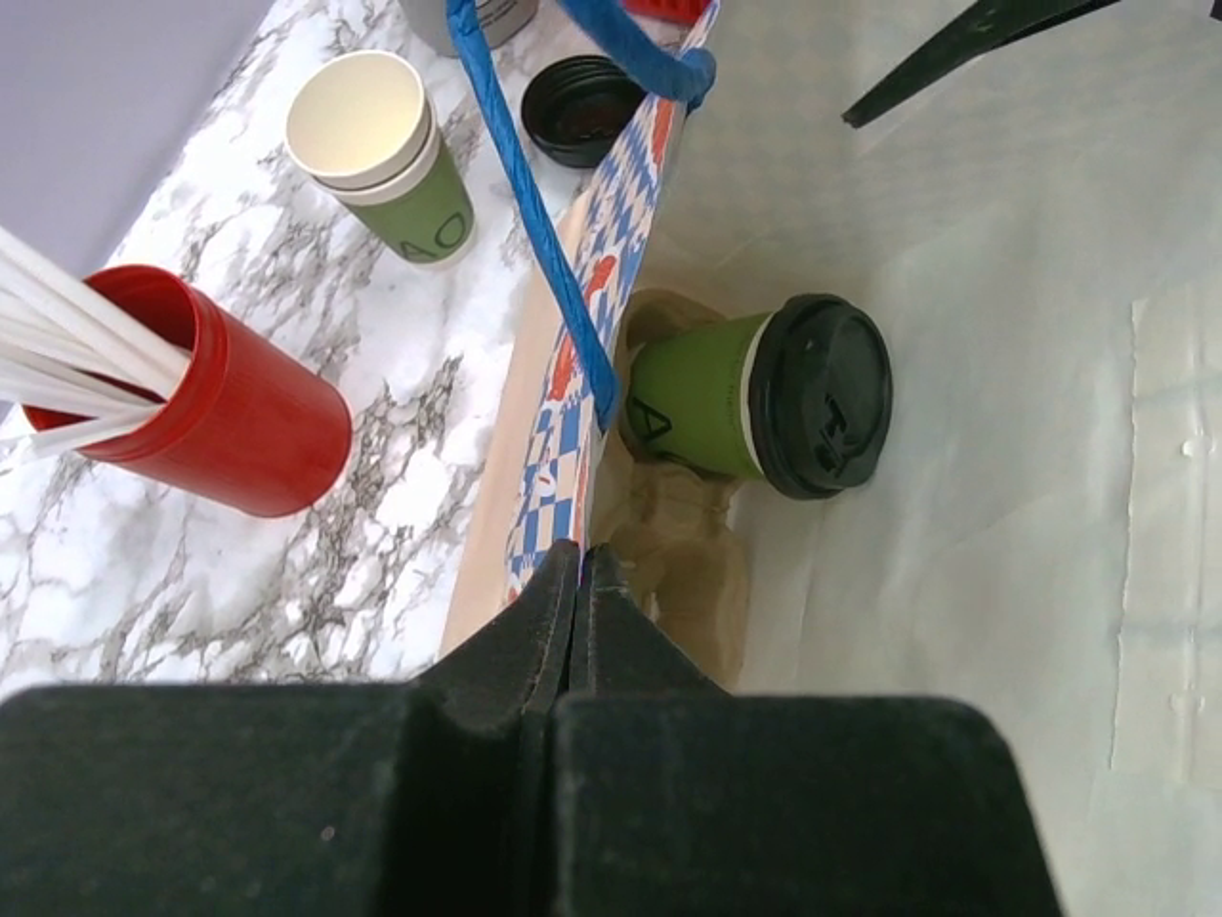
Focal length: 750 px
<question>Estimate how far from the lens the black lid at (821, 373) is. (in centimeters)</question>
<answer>Maybe 30.1 centimeters.</answer>
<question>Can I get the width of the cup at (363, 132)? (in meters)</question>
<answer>0.073 meters, roughly.</answer>
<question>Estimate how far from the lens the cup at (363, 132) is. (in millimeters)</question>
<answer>I'd say 431 millimeters.</answer>
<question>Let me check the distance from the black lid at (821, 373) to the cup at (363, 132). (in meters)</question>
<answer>It's about 0.307 meters.</answer>
